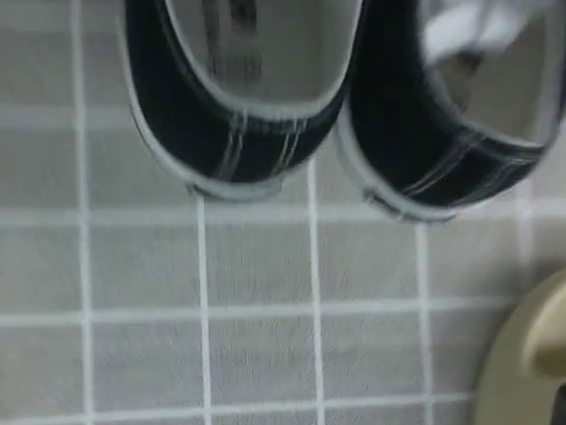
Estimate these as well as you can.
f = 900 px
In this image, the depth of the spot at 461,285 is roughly 15.7 inches.
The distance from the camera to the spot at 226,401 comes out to 14.6 inches.
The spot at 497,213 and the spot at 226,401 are 5.8 inches apart.
